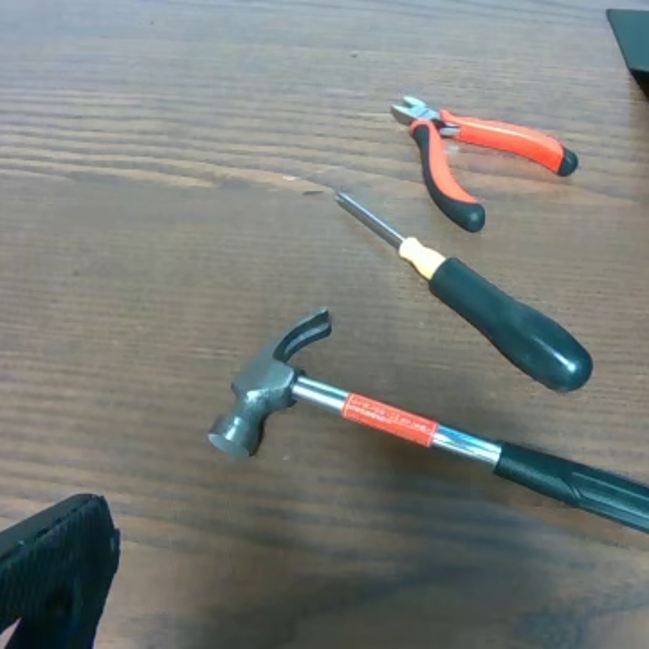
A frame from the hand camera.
> Once the picture is rotated 180 degrees, which would have the larger top-origin y pixel value, the screwdriver at pixel x=525, y=334 or the pliers at pixel x=437, y=125?
the pliers
> Which way should a virtual pan shift the view, right or left, so that the screwdriver at pixel x=525, y=334 drifts toward the edge?
left
